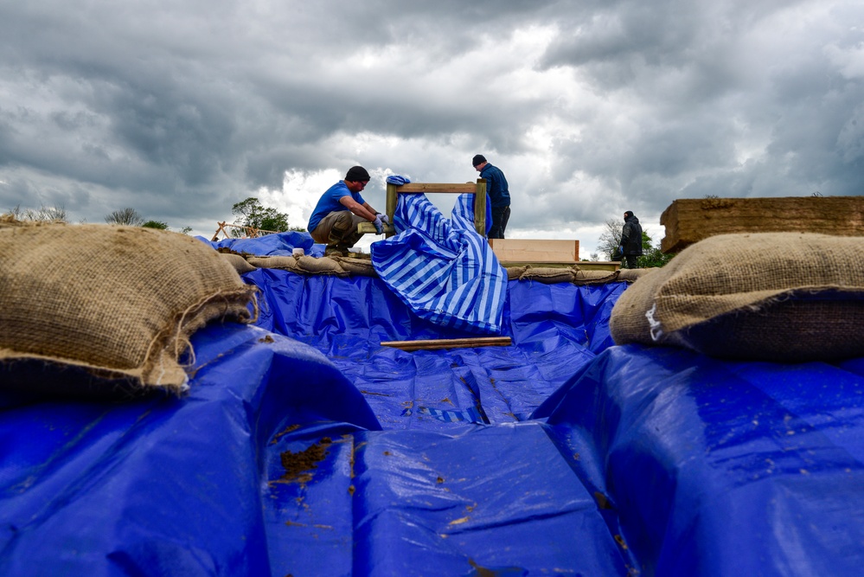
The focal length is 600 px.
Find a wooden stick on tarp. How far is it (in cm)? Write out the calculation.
Location: (451, 343)
Edge pixels: (381, 345), (511, 342)
Apparent size = √((511 - 381)² + (345 - 342)²) = 130 px
Physical size ≈ 104.7 cm
Distance from the camera = focal length · physical size / apparent size = 600 · 104.7 / 130 = 483.2 cm
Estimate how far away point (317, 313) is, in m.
5.323
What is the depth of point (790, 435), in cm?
173.8
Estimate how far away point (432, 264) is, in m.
5.526
